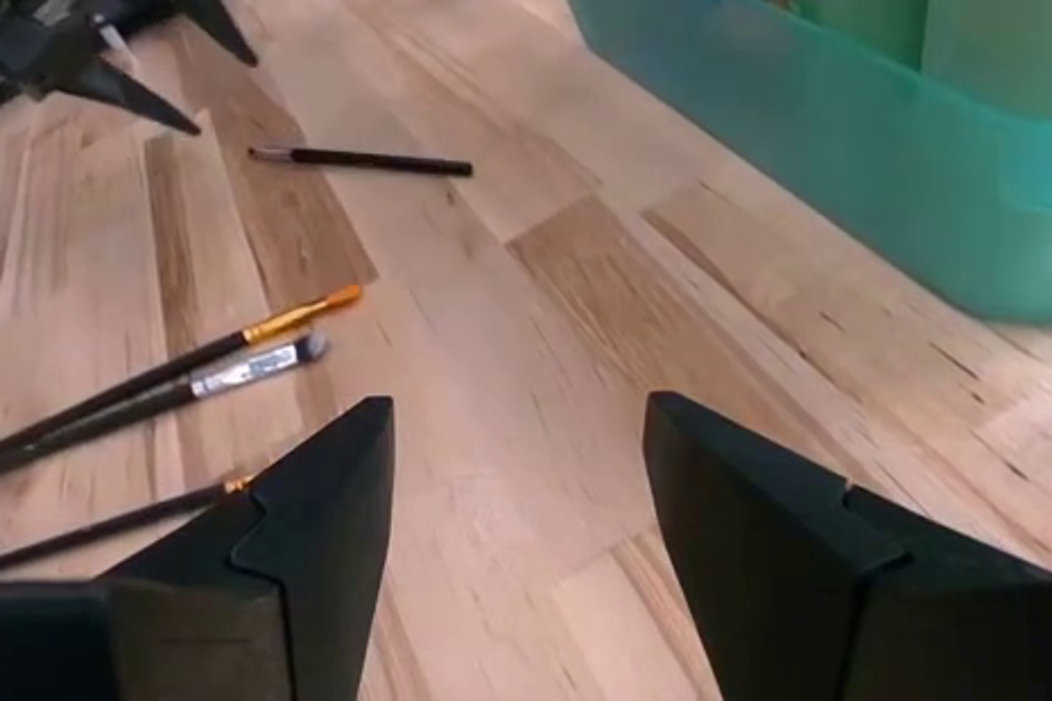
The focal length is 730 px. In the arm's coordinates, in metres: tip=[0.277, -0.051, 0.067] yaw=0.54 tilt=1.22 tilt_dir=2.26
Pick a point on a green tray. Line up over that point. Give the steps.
Green tray: at (1007, 204)
Going straight down, the gripper lands at: (644, 632)
Offset right in the picture ≈ 0.095 m
Offset up in the picture ≈ 0.056 m
Picture right, in the arm's axes = (cos(yaw), sin(yaw)) = (cos(0.54), sin(0.54)) = (0.858, 0.514)
Picture up, in the arm's axes = (-sin(yaw), cos(yaw)) = (-0.514, 0.858)
Move = offset right × picture right + offset up × picture up = 0.095 × (0.858, 0.514) + 0.056 × (-0.514, 0.858) = (0.053, 0.097) m
Target = tip + move = (0.277, -0.051) + (0.053, 0.097) = (0.330, 0.046) m
Distance to move = √(0.053² + 0.097²) = 0.111 m
Lined up to begin with (within 0.02 m)? 0.111 ≥ 0.02, so no
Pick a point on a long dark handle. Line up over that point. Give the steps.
Long dark handle: at (173, 369)
Going straight down, the gripper lands at: (644, 632)
Offset right in the picture ≈ -0.157 m
Offset up in the picture ≈ 0.117 m
Picture right, in the arm's axes = (cos(yaw), sin(yaw)) = (cos(0.54), sin(0.54)) = (0.858, 0.514)
Picture up, in the arm's axes = (-sin(yaw), cos(yaw)) = (-0.514, 0.858)
Move = offset right × picture right + offset up × picture up = -0.157 × (0.858, 0.514) + 0.117 × (-0.514, 0.858) = (-0.195, 0.020) m
Target = tip + move = (0.277, -0.051) + (-0.195, 0.020) = (0.082, -0.031) m
Distance to move = √((-0.195)² + 0.020²) = 0.196 m
Lined up to begin with (within 0.02 m)? 0.196 ≥ 0.02, so no
